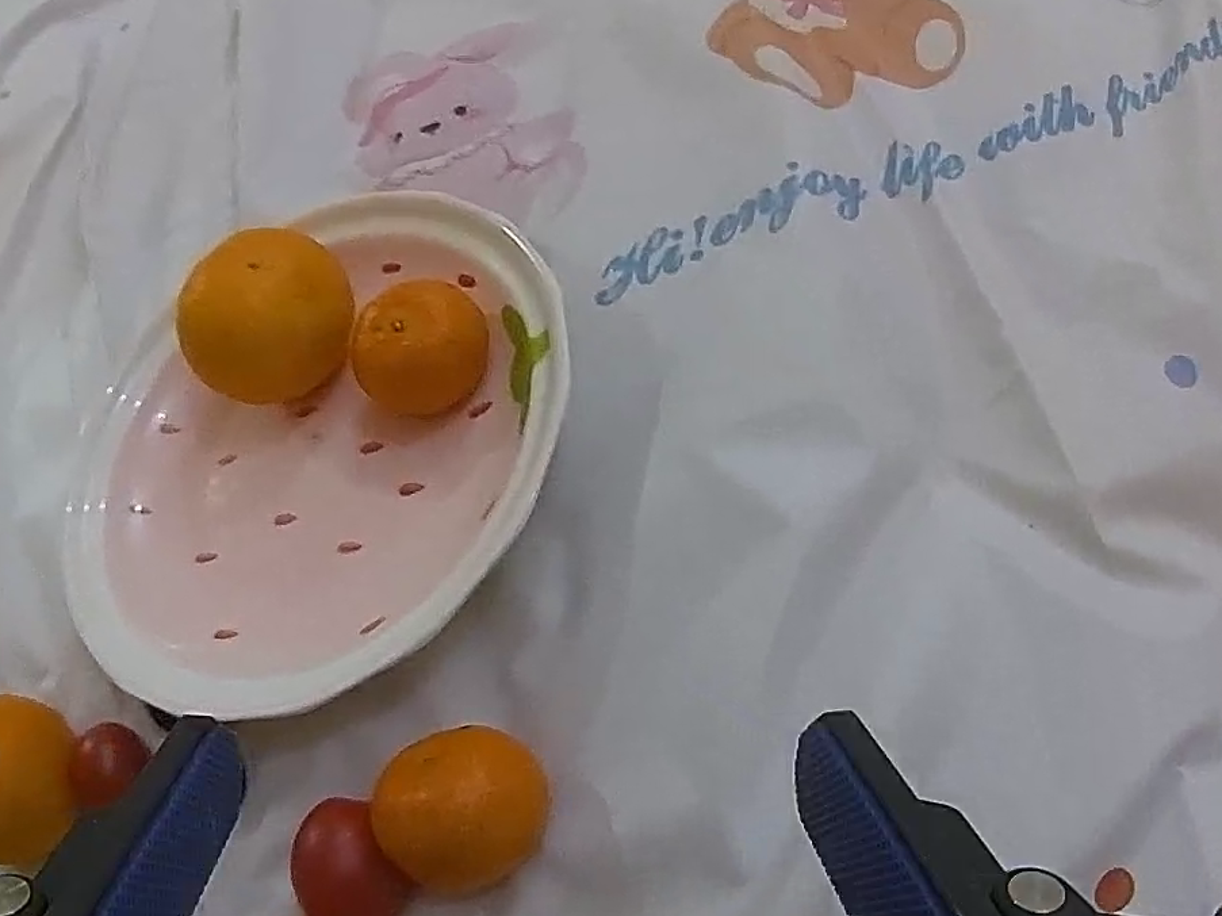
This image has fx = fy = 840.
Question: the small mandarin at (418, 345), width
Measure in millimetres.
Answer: 46 mm

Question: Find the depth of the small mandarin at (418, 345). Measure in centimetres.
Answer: 25 cm

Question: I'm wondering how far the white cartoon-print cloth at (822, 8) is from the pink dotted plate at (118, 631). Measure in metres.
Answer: 0.34 m

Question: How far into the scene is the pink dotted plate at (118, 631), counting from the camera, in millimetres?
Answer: 254 mm

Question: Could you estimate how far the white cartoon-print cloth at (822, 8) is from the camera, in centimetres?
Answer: 27 cm

